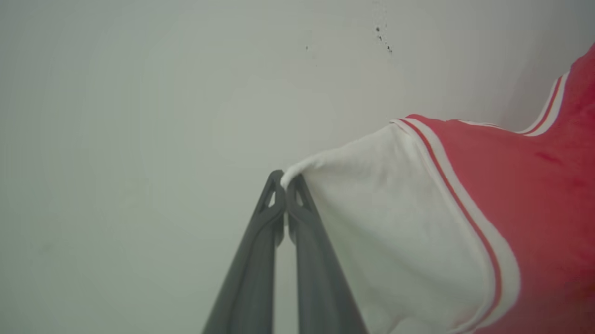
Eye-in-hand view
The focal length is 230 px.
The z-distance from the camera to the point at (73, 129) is 0.274 meters.
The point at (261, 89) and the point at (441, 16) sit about 0.257 meters from each other.
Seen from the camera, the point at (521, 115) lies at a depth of 0.301 meters.
